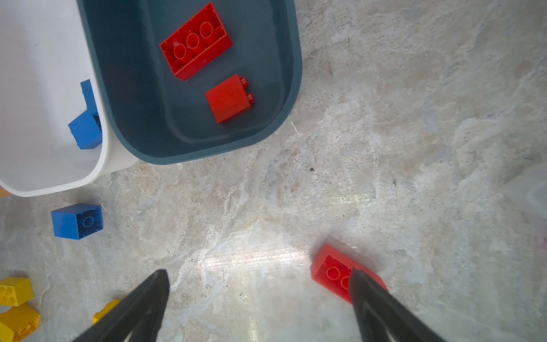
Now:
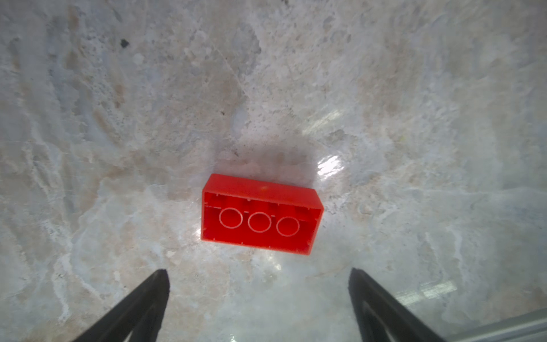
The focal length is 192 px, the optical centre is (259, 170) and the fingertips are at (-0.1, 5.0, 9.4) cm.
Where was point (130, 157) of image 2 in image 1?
[282, 215]
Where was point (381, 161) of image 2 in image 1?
[423, 277]
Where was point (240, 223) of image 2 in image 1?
[336, 278]
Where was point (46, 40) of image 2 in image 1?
[277, 154]
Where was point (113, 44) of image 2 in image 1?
[306, 168]
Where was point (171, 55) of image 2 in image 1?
[331, 182]
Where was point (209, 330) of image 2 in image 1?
out of view
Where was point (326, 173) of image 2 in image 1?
[388, 270]
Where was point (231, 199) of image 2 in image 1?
[338, 263]
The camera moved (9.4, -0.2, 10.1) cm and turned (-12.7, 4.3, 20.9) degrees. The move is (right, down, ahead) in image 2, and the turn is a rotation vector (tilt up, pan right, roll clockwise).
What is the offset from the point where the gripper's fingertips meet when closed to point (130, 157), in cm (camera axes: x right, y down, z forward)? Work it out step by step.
Match in image 1: (282, 215)
Lens distortion: small
With the camera's turn undone = (282, 215) rotated by (12.7, -4.3, -20.9) degrees = (274, 164)
Parallax in x = 274 − 130 = 144 px
Pixels from centre = 274 − 259 = 15 px
Depth = (focal length × move right − pixels from centre × move ahead) / parallax = (192 × 9.4 − 15 × 10.1) / 144 = (1804.8 − 151.5) / 144 = 1653.3 / 144 = 11.5 cm
Right of the camera = (x − centre x) × depth / focal length = (130 − 259) × 11.5 / 192 = -7.7 cm
Down from the camera = (y − centre y) × depth / focal length = (157 − 170) × 11.5 / 192 = -0.8 cm
From the fingertips = (right, down, depth) − fingertips = (-7.7, -0.8, 11.5) − (-0.1, 5.0, 9.4) = (-7.6, -5.8, 2.1) cm
Between the fingers? no
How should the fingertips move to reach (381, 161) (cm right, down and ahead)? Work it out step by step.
Match in image 1: (423, 277)
Lens distortion: small
With the camera's turn undone = (423, 277) rotated by (12.7, -4.3, -20.9) degrees = (408, 170)
Parallax in x = 408 − 381 = 27 px
Pixels from centre = 408 − 259 = 149 px
Depth = (focal length × move right − pixels from centre × move ahead) / parallax = (192 × 9.4 − 149 × 10.1) / 27 = (1804.8 − 1504.9) / 27 = 299.9 / 27 = 11.1 cm
Right of the camera = (x − centre x) × depth / focal length = (381 − 259) × 11.1 / 192 = 7.1 cm
Down from the camera = (y − centre y) × depth / focal length = (161 − 170) × 11.1 / 192 = -0.5 cm
From the fingertips = (right, down, depth) − fingertips = (7.1, -0.5, 11.1) − (-0.1, 5.0, 9.4) = (7.2, -5.5, 1.7) cm
Between the fingers? no
